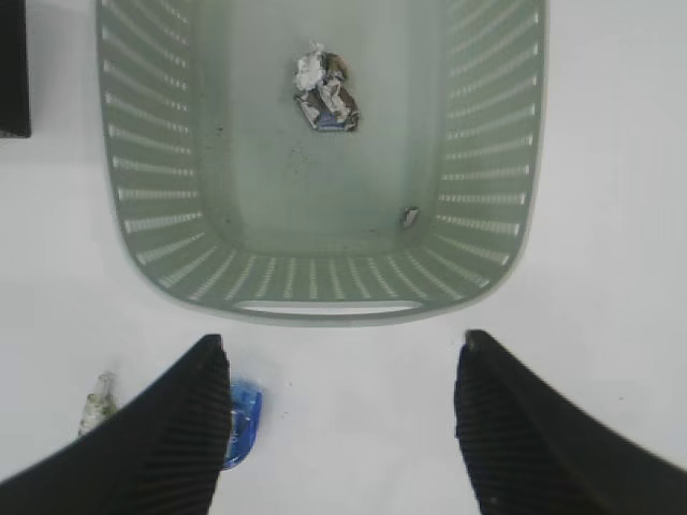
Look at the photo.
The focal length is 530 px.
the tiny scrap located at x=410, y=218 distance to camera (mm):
278
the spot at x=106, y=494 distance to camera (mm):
63
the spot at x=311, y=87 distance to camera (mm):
255
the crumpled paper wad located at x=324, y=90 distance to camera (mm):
256
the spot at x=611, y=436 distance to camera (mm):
77
